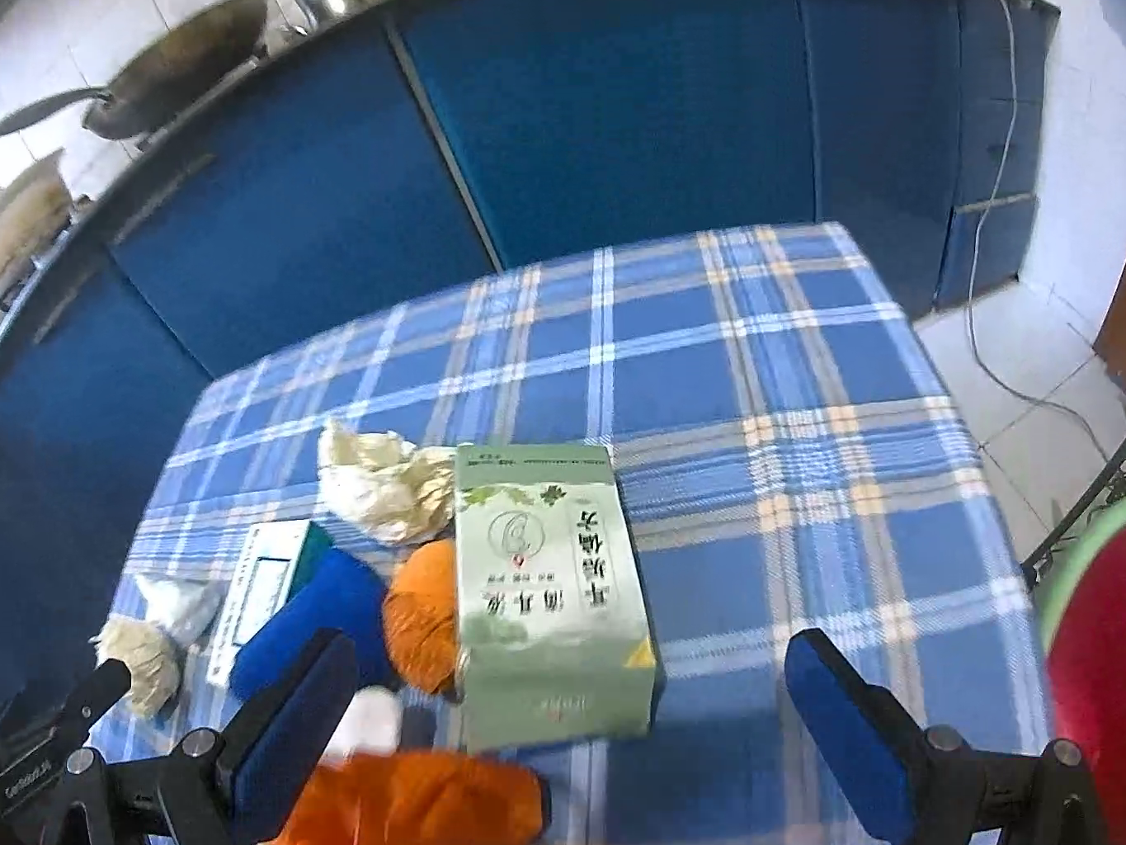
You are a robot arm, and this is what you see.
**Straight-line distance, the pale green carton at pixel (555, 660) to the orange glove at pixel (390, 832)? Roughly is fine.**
7 centimeters.

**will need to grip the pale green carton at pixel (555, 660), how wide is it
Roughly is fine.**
6 centimeters.

